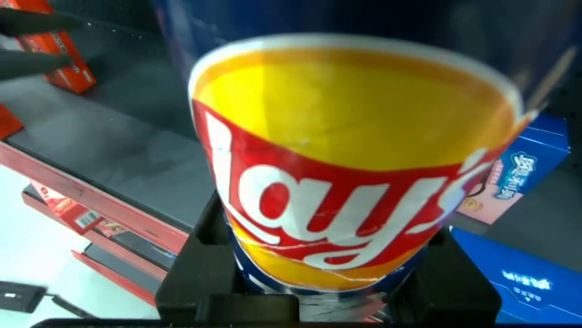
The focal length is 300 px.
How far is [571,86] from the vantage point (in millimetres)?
303

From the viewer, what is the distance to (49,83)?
590mm
